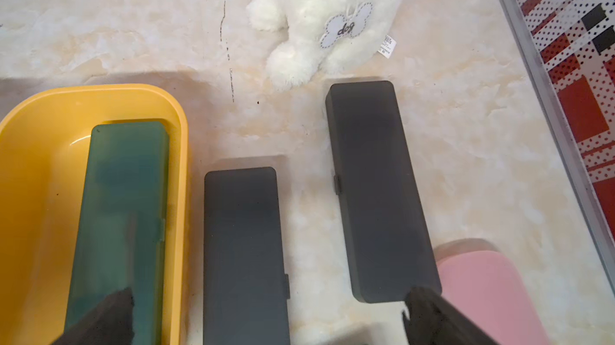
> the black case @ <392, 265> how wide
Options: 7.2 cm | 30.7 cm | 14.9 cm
7.2 cm
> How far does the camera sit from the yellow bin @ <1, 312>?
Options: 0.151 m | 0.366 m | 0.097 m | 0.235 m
0.235 m
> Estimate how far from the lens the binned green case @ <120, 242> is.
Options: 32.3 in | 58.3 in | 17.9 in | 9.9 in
9.9 in
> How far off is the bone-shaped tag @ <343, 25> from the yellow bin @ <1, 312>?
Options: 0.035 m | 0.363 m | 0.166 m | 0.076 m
0.363 m
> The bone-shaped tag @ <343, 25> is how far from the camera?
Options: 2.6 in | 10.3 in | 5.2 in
10.3 in
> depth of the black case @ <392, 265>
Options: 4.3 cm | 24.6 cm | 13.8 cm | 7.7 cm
24.6 cm
